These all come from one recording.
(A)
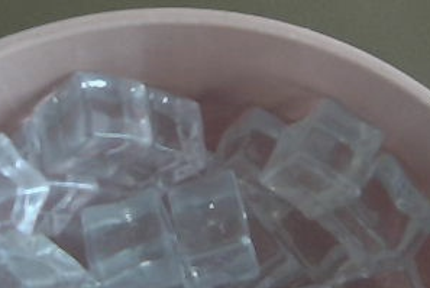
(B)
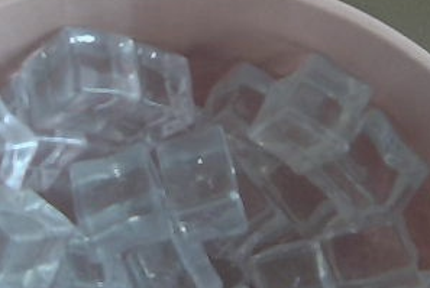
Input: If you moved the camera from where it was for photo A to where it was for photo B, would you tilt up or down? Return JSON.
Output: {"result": "down"}
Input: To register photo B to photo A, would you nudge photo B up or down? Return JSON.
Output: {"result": "down"}
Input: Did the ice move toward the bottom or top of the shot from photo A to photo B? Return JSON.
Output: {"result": "top"}
